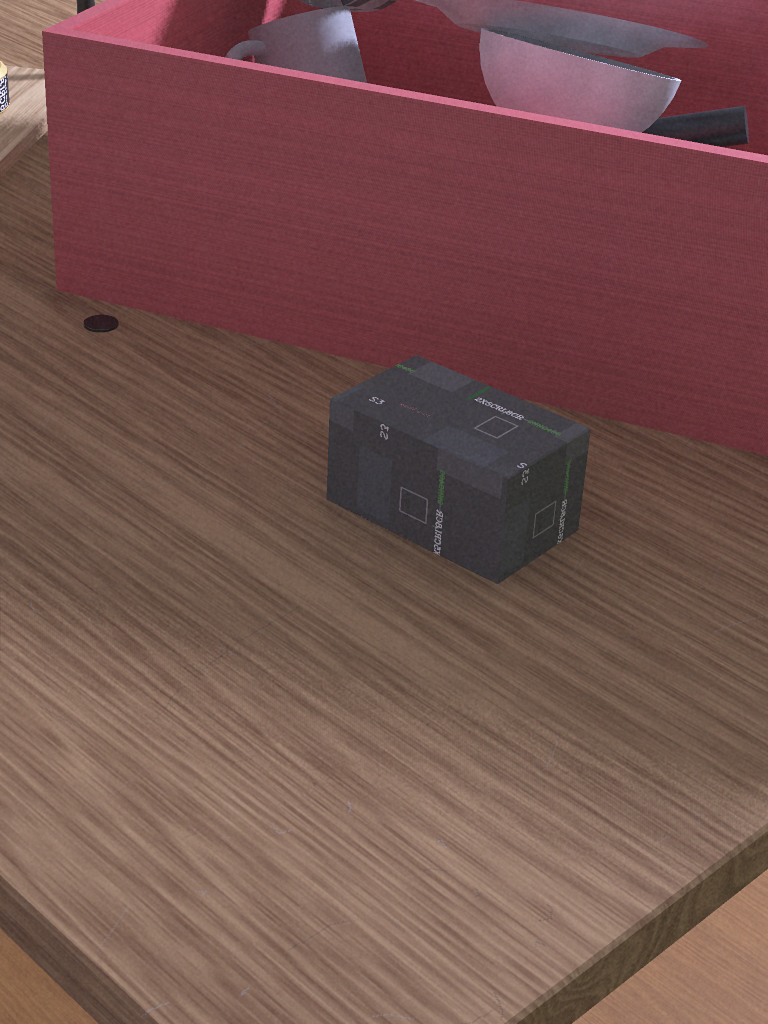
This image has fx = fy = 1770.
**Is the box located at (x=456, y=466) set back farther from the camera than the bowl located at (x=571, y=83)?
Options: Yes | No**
No

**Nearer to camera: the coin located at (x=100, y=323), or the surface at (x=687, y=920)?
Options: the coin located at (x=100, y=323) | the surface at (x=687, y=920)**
the surface at (x=687, y=920)

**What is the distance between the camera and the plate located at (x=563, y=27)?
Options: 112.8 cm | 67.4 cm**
112.8 cm

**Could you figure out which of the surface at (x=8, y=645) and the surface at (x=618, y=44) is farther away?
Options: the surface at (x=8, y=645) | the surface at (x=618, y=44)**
the surface at (x=618, y=44)

